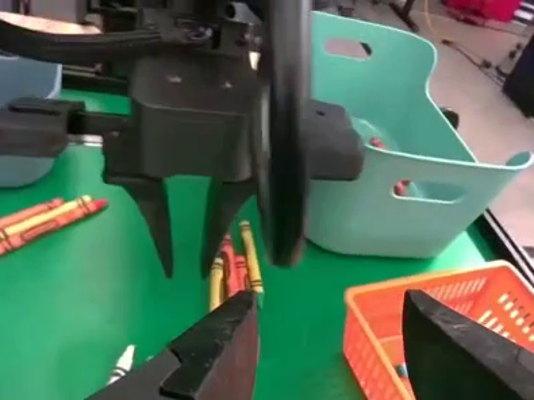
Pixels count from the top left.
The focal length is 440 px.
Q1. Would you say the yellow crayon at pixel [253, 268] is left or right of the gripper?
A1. left

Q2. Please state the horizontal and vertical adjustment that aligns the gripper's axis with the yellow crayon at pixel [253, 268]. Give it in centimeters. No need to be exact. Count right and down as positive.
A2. -5, 8

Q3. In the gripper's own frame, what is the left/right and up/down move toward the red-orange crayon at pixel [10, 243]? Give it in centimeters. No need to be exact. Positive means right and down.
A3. -21, 5

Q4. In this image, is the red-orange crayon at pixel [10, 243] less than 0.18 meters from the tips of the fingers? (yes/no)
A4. no

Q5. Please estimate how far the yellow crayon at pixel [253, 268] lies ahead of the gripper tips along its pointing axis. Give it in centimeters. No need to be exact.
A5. 21

